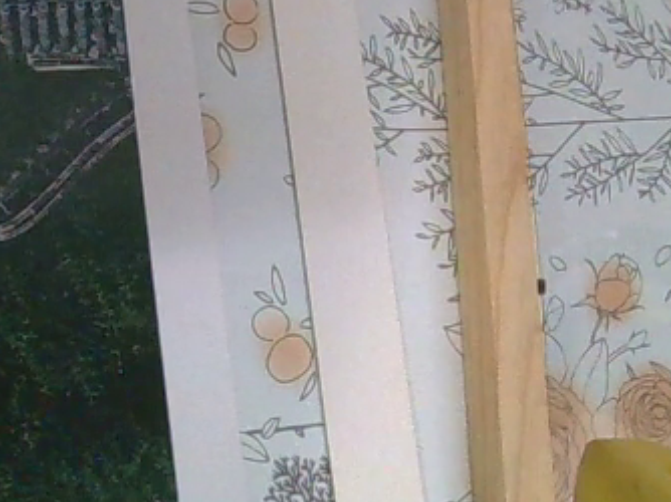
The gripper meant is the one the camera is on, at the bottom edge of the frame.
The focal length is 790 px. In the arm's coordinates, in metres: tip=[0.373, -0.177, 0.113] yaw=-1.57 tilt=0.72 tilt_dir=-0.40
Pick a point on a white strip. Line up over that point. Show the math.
White strip: pixel (173, 167)
Where the gripper would land: (128, 419)
Gap right in the picture ≈ 0.010 m
Gap up in the picture ≈ 0.060 m
Picture right, in the arm's axes = (cos(yaw), sin(yaw)) = (cos(-1.57), sin(-1.57)) = (0.001, -1.000)
Picture up, in the arm's axes = (-sin(yaw), cos(yaw)) = (1.000, 0.001)
Move = gap right × picture right + gap up × picture up = 0.010 × (0.001, -1.000) + 0.060 × (1.000, 0.001) = (0.060, -0.010) m
Target = tip + move = (0.373, -0.177) + (0.060, -0.010) = (0.433, -0.187) m
Distance to move = √(0.060² + (-0.010)²) = 0.061 m
Lined up already (within 0.02 m)? 0.061 ≥ 0.02, so no
